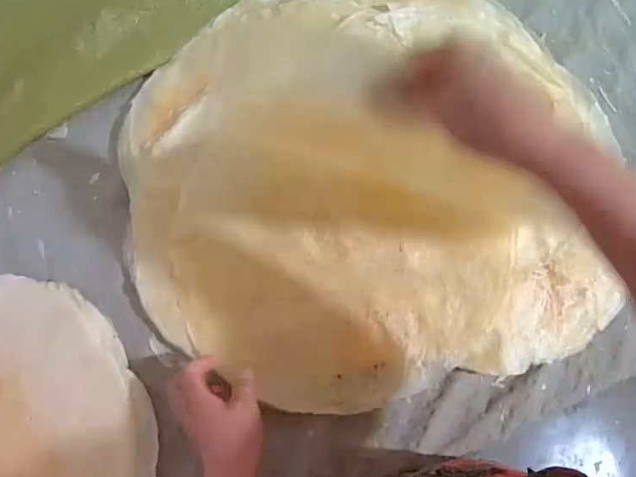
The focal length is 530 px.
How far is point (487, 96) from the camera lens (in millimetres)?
276

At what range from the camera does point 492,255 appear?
522 millimetres

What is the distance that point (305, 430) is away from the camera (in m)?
0.51

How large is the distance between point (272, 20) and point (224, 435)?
1.716ft

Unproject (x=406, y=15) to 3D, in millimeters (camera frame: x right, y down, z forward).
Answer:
(114, -304, 650)

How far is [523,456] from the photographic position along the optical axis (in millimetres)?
1140

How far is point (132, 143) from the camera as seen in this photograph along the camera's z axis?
61.2cm

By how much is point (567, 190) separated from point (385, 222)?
0.28 m

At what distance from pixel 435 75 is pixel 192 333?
367mm

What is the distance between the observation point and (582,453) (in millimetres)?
1157

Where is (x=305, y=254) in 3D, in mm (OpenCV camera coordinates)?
(-13, 16, 547)

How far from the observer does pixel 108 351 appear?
0.51m

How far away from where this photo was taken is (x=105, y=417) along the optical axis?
0.48m

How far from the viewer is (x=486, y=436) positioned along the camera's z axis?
51.2 centimetres

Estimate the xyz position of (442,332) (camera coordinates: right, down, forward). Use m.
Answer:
(0.127, 0.094, 0.521)
